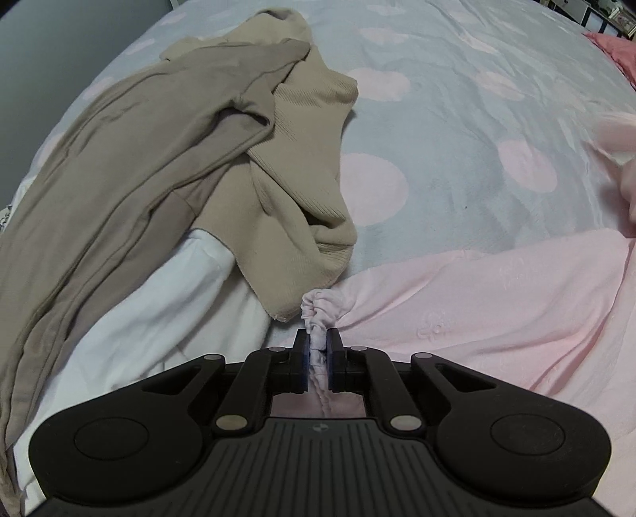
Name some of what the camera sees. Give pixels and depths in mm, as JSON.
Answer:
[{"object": "smooth taupe jersey garment", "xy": [119, 179], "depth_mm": 148}, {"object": "flat white cloth", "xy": [167, 314], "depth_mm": 137}]

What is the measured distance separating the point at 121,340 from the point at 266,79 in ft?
0.680

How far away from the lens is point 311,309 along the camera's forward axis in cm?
15.3

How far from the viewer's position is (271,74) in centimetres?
20.4

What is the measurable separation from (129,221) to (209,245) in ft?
0.161

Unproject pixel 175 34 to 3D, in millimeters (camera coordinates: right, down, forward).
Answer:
(-284, -456, 397)

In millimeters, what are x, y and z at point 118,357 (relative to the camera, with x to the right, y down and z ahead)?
(-105, 47, 124)

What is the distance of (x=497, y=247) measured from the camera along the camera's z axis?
0.200 m

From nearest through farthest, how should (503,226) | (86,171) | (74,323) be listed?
(74,323) → (86,171) → (503,226)

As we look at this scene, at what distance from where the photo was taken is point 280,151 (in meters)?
0.164

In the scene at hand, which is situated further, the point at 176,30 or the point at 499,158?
the point at 176,30

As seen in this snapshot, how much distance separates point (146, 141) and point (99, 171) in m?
0.040

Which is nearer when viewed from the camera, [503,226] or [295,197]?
[295,197]

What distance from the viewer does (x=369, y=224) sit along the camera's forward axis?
210 millimetres

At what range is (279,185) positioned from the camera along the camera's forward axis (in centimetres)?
15.8

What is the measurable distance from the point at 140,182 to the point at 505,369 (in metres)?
0.239

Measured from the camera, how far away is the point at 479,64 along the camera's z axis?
30.0 centimetres

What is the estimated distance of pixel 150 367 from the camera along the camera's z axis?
13.0 cm
